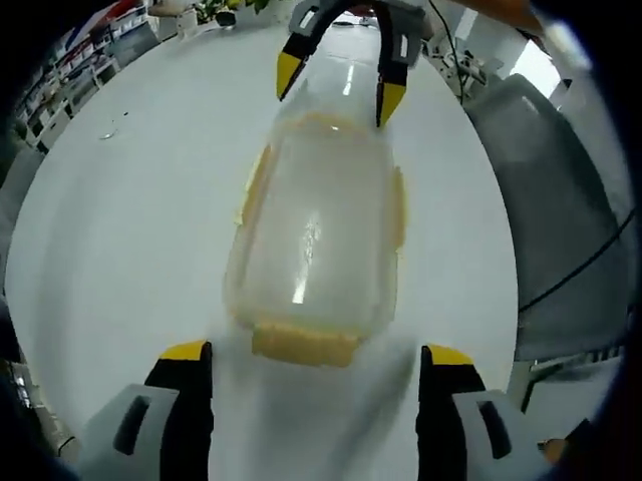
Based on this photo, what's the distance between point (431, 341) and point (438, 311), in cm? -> approximately 2.4 centimeters
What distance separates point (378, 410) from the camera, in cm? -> approximately 11.3 centimeters
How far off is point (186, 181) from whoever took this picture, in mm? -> approximately 159 millimeters
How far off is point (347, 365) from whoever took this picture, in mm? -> approximately 124 millimeters
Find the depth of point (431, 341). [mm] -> approximately 133 millimeters
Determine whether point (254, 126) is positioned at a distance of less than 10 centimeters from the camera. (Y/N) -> N
